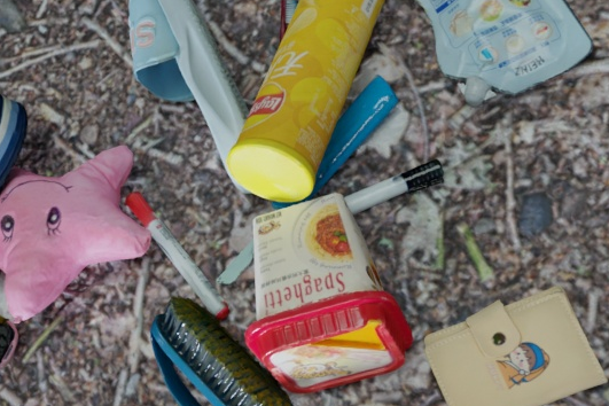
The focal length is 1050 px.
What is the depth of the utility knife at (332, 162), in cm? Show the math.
Edge pixels: (389, 84), (219, 284)
True size across the line of sight ≈ 22.4 cm
Apparent size = √((389 - 219)² + (284 - 84)²) = 262 px
Distance from the camera = focal length × true size / apparent size = 1050 × 22.4 / 262 = 89.8 cm
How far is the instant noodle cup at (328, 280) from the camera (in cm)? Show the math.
Edge pixels: (327, 194), (327, 389)
True size across the line of sight ≈ 15.3 cm
Apparent size = 389 - 194 = 195 px
Distance from the camera = focal length × true size / apparent size = 1050 × 15.3 / 195 = 82.4 cm
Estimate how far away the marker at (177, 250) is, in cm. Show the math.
Edge pixels: (129, 194), (226, 318)
True size across the line of sight ≈ 13.9 cm
Apparent size = √((226 - 129)² + (318 - 194)²) = 157 px
Distance from the camera = focal length × true size / apparent size = 1050 × 13.9 / 157 = 93.0 cm
